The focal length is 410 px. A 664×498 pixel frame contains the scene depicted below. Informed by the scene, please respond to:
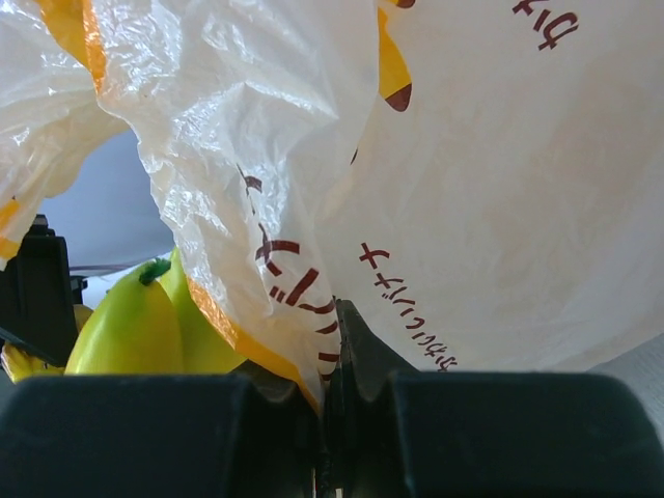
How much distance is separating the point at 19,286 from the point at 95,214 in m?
0.308

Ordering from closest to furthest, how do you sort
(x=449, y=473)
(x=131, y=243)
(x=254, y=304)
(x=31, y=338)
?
(x=449, y=473) < (x=254, y=304) < (x=31, y=338) < (x=131, y=243)

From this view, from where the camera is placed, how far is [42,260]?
0.798 ft

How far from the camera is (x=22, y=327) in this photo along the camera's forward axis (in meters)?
0.218

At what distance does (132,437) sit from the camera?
0.100 ft

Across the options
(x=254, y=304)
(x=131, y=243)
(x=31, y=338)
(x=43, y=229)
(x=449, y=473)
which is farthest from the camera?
(x=131, y=243)

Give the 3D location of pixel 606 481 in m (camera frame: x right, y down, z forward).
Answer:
(0.019, 0.016, 0.027)

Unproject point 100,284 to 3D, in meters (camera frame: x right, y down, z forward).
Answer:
(-0.320, 0.052, 0.564)

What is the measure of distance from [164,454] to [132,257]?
1.923ft

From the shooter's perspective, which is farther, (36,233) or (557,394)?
(36,233)

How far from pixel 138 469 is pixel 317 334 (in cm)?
6.0

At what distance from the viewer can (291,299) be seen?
0.087m

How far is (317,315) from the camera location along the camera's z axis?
8.7 cm

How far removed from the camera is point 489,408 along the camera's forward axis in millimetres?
31

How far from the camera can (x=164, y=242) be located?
21.86 inches

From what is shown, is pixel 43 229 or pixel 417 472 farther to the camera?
pixel 43 229

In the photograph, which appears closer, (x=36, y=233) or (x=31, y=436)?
(x=31, y=436)

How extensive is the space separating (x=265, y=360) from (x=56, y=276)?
0.716 ft

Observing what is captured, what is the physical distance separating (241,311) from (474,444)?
0.218ft

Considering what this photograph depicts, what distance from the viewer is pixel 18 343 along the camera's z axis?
8.66 inches

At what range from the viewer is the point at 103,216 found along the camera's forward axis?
50.7 centimetres

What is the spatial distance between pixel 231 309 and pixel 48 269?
0.213 meters

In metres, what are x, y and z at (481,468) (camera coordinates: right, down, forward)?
(0.011, 0.015, 0.028)
